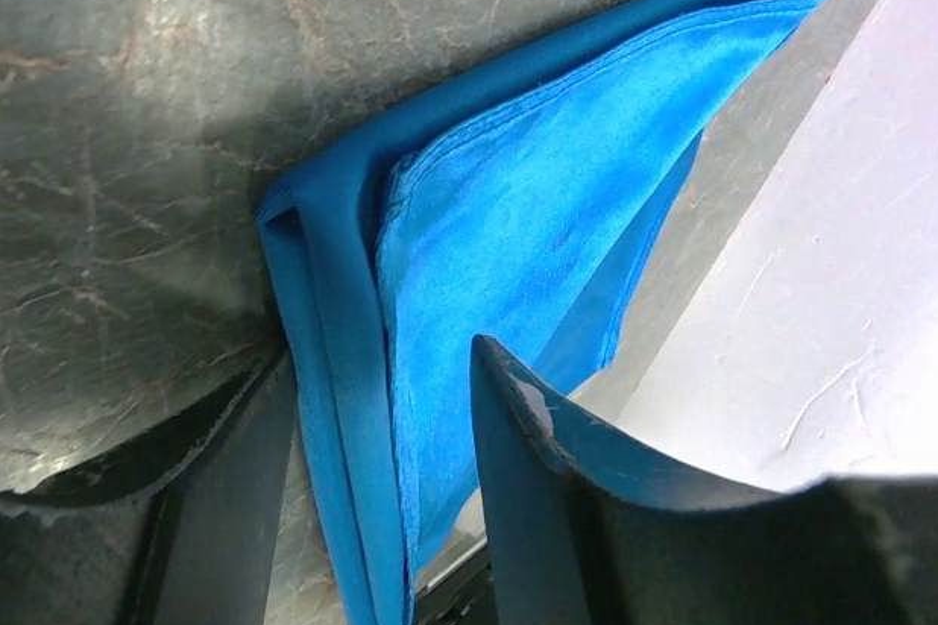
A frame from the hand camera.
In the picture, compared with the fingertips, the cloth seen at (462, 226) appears higher.
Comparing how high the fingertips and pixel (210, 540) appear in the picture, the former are higher.
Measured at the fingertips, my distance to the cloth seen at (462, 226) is 4.1 cm.
